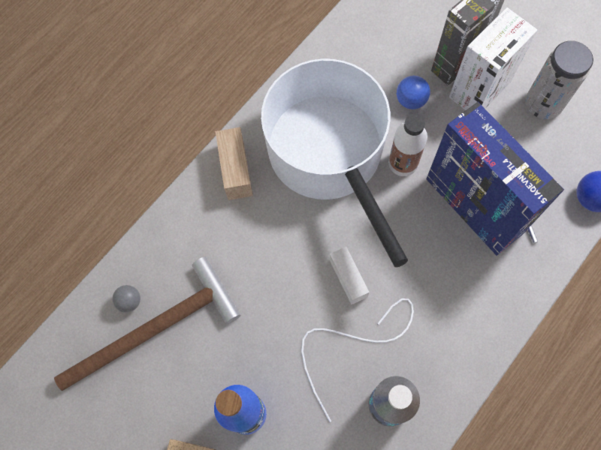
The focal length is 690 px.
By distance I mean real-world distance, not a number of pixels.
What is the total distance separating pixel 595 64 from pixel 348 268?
585mm

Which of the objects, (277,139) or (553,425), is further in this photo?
(553,425)

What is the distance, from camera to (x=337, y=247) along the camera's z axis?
3.690 ft

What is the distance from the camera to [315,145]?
1179mm

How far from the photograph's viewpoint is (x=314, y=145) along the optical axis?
1.179m

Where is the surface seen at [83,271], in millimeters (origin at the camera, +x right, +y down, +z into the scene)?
(-630, 134, 2014)

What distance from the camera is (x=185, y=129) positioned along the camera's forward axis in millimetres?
2152

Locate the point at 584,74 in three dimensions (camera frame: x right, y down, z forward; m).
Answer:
(0.433, -0.230, 1.056)

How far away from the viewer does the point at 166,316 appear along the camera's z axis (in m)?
1.069

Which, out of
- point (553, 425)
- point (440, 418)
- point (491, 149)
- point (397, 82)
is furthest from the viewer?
point (553, 425)

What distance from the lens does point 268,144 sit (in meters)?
1.068

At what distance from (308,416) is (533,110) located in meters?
0.632

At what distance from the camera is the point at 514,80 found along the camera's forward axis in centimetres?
121.4

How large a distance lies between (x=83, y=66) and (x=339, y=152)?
1.362 m

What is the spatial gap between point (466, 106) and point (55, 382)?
0.799m

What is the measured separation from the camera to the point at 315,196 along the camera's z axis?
3.750 ft

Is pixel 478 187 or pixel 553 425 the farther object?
pixel 553 425
